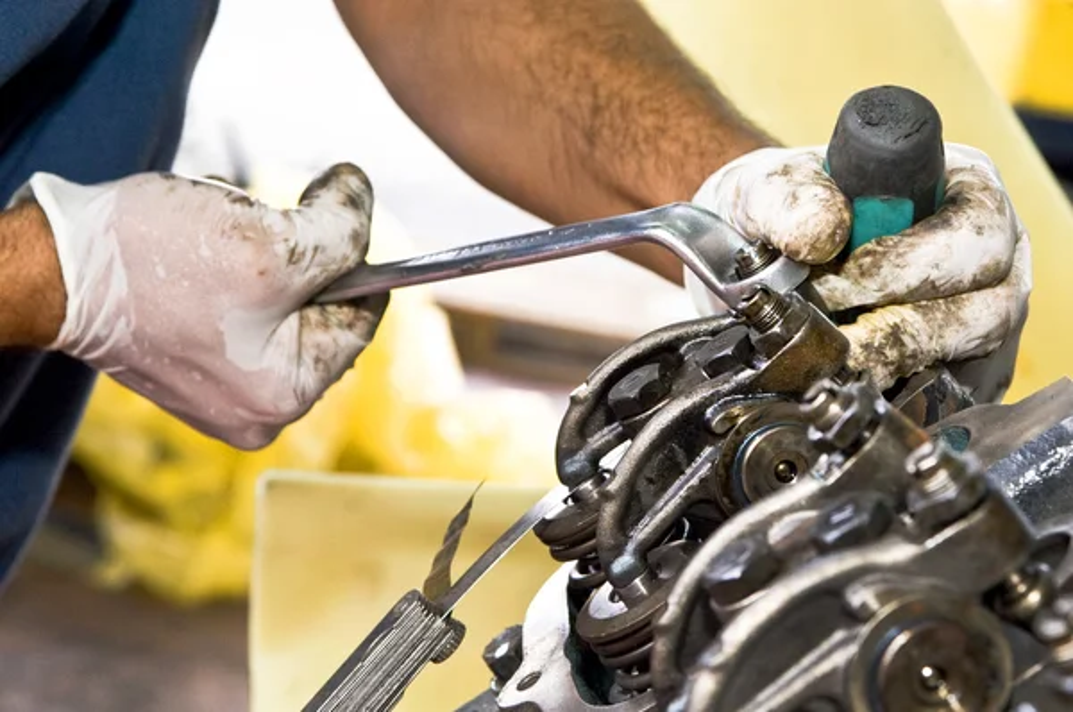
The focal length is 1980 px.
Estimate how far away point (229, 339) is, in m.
0.819
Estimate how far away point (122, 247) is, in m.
0.802
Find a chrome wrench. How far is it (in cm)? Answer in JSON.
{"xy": [587, 238], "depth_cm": 71.9}
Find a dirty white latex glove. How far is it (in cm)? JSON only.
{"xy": [211, 294], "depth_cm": 80.4}
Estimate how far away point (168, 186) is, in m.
0.807
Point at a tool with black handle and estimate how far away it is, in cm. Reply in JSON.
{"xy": [887, 161], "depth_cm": 66.3}
